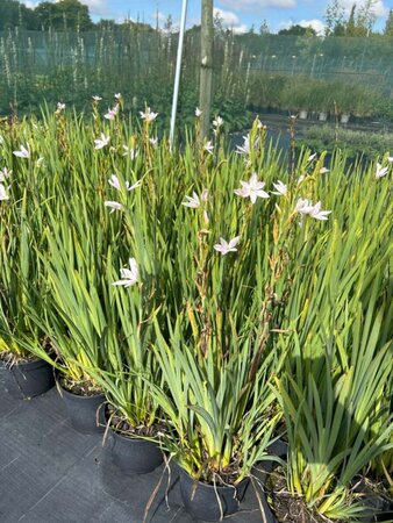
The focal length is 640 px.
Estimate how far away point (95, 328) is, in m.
1.630
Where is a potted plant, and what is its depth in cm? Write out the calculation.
Location: (73, 322)
Opposite edges: (64, 213), (87, 431)
Apparent size = √((87 − 64)² + (431 − 213)²) = 219 px
Real size ≈ 57.1 cm
Distance = focal length × real size / apparent size = 640 × 57.1 / 219 = 166.9 cm
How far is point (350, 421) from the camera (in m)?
1.404
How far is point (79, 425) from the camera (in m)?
1.764
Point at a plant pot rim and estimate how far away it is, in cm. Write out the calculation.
Location: (214, 486)
Opposite edges: (180, 472), (248, 481)
Apparent size = √((248 − 180)² + (481 − 472)²) = 69 px
Real size ≈ 16.1 cm
Distance = focal length × real size / apparent size = 640 × 16.1 / 69 = 149.3 cm
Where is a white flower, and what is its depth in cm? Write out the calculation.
Location: (312, 209)
Opposite edges: (297, 203), (327, 216)
Apparent size = √((327 − 297)² + (216 − 203)²) = 33 px
Real size ≈ 7.1 cm
Distance = focal length × real size / apparent size = 640 × 7.1 / 33 = 137.7 cm
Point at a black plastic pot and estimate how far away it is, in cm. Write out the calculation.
Location: (135, 455)
Opposite edges: (112, 446), (161, 463)
Apparent size = √((161 − 112)² + (463 − 446)²) = 52 px
Real size ≈ 13.1 cm
Distance = focal length × real size / apparent size = 640 × 13.1 / 52 = 161.2 cm
